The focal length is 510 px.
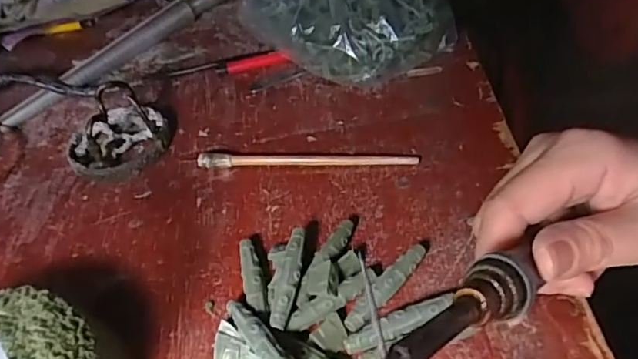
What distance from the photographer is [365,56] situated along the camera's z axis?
0.358 m

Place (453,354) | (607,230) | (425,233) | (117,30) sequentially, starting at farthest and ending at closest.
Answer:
(117,30) > (425,233) > (453,354) > (607,230)

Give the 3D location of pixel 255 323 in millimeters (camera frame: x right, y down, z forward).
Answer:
(-29, 65, 235)

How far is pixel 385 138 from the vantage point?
339mm

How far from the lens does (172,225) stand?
1.013 ft

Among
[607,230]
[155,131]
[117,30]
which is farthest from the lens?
[117,30]

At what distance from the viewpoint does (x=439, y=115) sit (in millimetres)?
350

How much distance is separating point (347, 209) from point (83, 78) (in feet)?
0.862

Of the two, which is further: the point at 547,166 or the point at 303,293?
the point at 303,293

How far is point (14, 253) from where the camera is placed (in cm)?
30.8

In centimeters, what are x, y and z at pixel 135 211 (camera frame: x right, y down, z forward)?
(-11.5, 2.0, 32.1)

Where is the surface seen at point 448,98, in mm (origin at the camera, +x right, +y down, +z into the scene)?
(91, -58, 364)

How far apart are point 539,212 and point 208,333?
164mm

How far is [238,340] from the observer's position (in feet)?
0.785

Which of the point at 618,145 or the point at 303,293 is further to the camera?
the point at 303,293

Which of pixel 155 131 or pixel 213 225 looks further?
pixel 155 131

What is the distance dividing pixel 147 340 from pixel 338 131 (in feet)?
0.579

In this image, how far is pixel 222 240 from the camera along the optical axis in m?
0.297

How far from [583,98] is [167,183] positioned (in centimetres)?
148.7

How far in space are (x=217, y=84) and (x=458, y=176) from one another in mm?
200

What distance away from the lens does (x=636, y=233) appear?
20.2cm

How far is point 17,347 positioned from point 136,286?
0.245ft

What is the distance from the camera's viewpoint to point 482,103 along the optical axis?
1.168 feet
